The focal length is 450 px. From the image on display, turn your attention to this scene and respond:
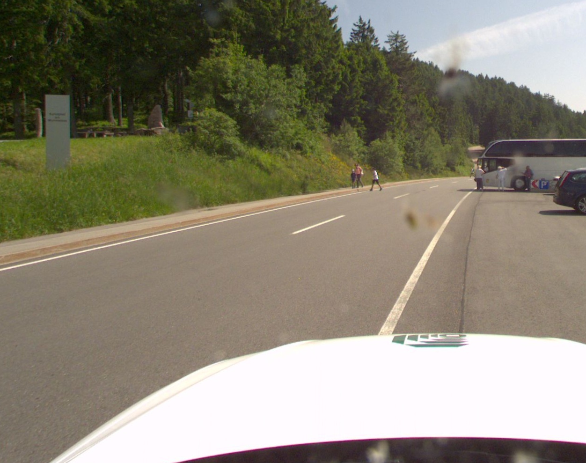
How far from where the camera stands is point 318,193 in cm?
2661

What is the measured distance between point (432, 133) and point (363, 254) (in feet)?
222

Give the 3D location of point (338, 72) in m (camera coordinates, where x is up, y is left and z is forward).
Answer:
(16.68, -4.70, 47.50)

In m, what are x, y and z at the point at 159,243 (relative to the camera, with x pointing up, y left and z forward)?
(-0.18, 2.63, 10.87)

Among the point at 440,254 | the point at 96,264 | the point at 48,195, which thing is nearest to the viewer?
the point at 440,254

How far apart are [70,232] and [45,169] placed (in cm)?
287

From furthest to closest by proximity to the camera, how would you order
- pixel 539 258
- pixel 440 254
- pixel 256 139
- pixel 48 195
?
1. pixel 256 139
2. pixel 48 195
3. pixel 440 254
4. pixel 539 258

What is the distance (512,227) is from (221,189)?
43.8 feet

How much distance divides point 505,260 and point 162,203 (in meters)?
13.2

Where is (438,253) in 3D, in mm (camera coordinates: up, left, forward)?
(-411, -2479, 7583)

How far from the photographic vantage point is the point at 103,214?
606 inches

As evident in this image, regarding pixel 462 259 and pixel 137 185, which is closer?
pixel 462 259

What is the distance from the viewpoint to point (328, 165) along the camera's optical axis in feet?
122

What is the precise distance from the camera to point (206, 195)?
19.7 meters

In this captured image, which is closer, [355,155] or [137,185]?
[137,185]

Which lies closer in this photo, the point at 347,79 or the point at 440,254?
the point at 440,254

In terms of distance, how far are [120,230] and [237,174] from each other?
11090 millimetres

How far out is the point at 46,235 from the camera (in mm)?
13105

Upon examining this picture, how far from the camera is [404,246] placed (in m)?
8.50

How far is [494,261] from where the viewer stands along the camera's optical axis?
6707mm

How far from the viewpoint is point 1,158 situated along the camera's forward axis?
57.0 feet

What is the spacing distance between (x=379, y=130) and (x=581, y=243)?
50.7 m

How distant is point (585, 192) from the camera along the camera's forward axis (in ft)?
41.2
